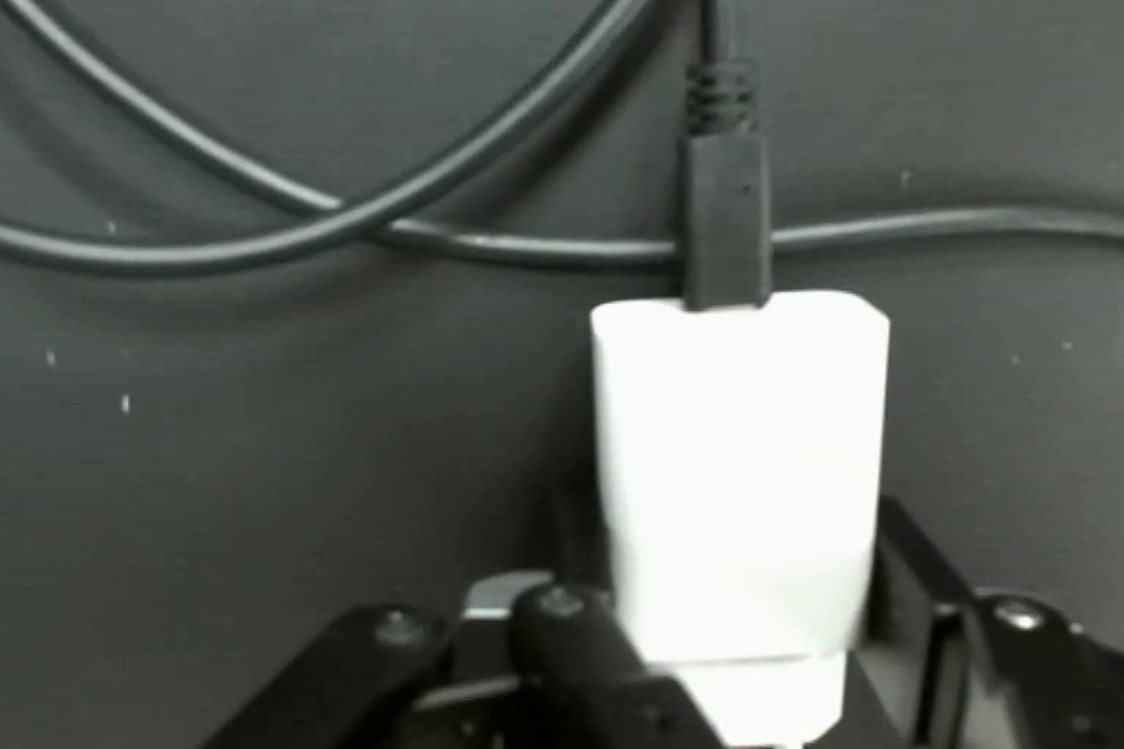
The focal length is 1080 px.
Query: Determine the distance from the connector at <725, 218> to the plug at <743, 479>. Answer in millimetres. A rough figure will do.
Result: 35
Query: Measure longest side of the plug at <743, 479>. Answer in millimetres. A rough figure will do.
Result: 65
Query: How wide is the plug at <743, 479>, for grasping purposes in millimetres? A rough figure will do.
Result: 37
